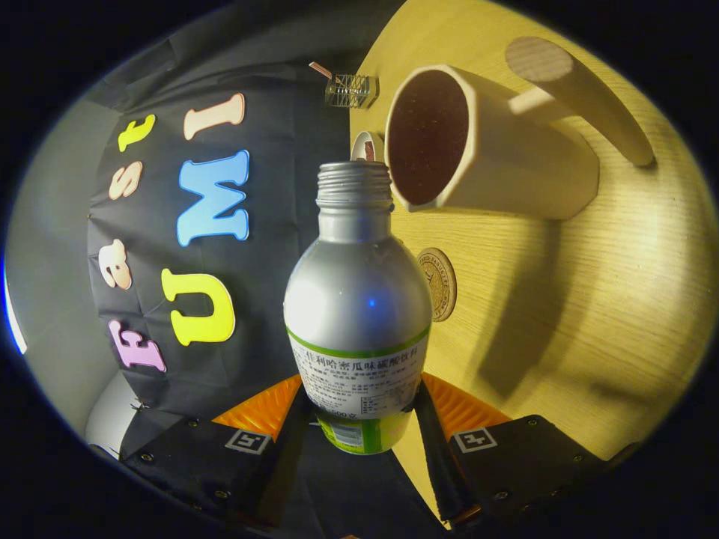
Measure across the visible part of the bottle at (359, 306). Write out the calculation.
Physical size ≈ 5.7 cm
Endpoints: (285, 325), (428, 289)
Apparent size = √((428 - 285)² + (325 - 289)²) = 147 px
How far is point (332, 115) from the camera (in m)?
0.663
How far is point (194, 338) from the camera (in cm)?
72.4
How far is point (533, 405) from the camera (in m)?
0.143
